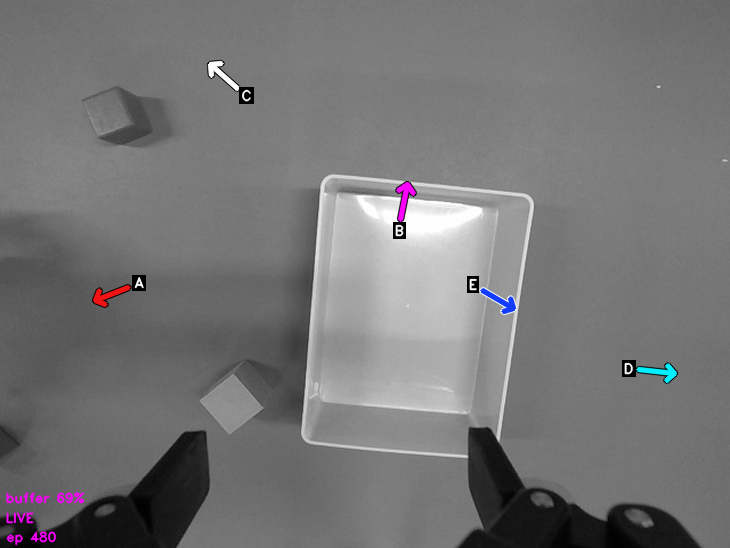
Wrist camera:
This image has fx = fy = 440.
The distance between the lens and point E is 20.2 inches.
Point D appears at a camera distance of 24.5 inches.
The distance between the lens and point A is 24.1 inches.
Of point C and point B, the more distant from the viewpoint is point C.
